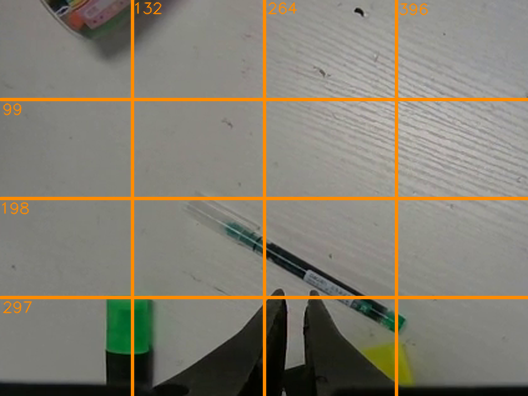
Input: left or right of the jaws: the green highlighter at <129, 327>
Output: Horizontally, the green highlighter at <129, 327> is offset from the gripper to the left.
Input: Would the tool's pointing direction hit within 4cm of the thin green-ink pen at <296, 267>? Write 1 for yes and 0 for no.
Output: 0
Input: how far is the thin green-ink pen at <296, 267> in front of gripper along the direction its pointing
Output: The axial distance from the jaws to the thin green-ink pen at <296, 267> is 8.4cm.
